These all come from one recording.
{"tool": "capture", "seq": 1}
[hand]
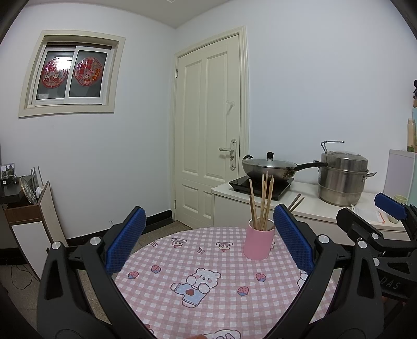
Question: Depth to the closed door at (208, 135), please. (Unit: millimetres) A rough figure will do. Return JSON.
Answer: {"estimate_mm": 1445}

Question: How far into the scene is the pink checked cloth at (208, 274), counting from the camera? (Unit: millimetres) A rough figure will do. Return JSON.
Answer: {"estimate_mm": 339}

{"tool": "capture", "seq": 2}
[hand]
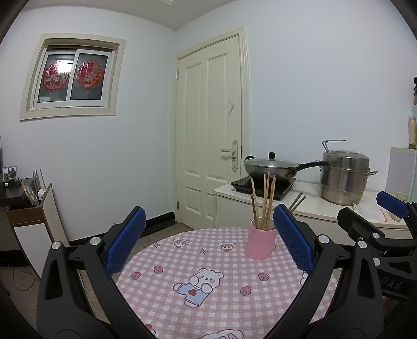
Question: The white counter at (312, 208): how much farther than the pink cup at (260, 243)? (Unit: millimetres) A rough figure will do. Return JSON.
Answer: {"estimate_mm": 175}

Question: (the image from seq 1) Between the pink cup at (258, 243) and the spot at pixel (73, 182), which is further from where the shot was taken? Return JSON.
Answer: {"estimate": "spot at pixel (73, 182)"}

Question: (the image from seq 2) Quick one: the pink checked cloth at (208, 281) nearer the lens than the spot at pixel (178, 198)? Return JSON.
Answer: {"estimate": true}

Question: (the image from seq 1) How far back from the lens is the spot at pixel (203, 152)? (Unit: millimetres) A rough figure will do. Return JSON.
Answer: {"estimate_mm": 1509}

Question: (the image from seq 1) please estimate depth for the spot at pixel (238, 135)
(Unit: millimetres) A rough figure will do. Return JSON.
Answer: {"estimate_mm": 1245}

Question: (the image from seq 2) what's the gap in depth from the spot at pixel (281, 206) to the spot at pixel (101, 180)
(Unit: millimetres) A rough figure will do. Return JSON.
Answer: {"estimate_mm": 1164}

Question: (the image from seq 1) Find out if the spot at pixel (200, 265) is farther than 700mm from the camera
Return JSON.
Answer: {"estimate": false}

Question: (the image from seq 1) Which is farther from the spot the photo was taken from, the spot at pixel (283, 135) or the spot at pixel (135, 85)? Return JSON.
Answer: {"estimate": "spot at pixel (135, 85)"}

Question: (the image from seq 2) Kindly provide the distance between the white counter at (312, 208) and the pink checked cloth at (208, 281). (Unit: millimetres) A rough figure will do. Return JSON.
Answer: {"estimate_mm": 502}

